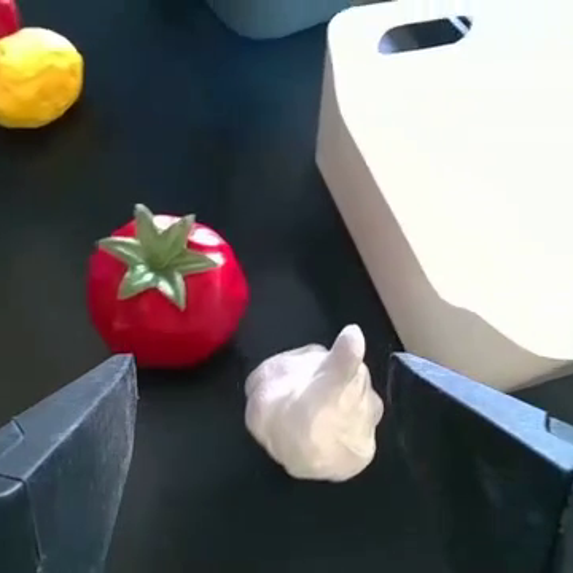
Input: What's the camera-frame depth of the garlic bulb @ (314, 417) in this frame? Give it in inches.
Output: 7.8 in
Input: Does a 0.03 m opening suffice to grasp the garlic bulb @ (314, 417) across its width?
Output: No
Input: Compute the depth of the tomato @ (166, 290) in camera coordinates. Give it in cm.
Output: 20.3 cm
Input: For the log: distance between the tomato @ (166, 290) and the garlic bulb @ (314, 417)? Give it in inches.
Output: 2.9 in
